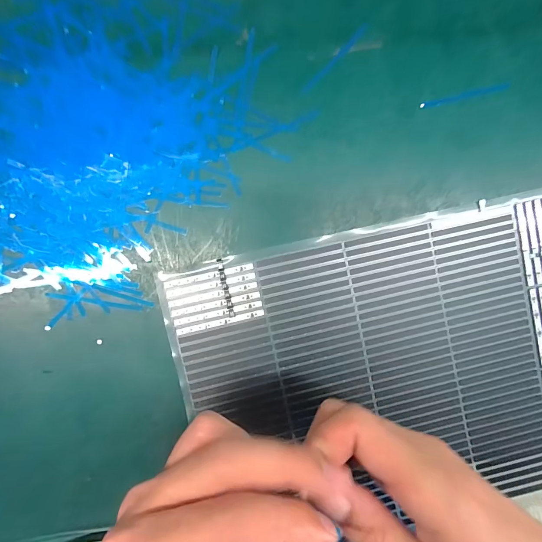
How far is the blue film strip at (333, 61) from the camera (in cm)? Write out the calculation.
Edges: (366, 27), (303, 92)
Real size ≈ 5.9 cm
Size in the image = √((366 − 303)² + (92 − 27)²) = 91 px
Focal length ≈ 300 px
Depth = focal length × real size / size in the image = 300 × 5.9 / 91 = 19.5 cm
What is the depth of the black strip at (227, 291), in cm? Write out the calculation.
Edges: (218, 258), (232, 317)
Real size ≈ 4.0 cm
Size in the image = √((232 − 218)² + (317 − 258)²) = 61 px
Depth = focal length × real size / size in the image = 300 × 4.0 / 61 = 19.7 cm
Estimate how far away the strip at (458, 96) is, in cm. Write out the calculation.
Edges: (419, 107), (509, 85)
Real size ≈ 6.3 cm
Size in the image = √((509 − 419)² + (107 − 85)²) = 93 px
Depth = focal length × real size / size in the image = 300 × 6.3 / 93 = 20.3 cm
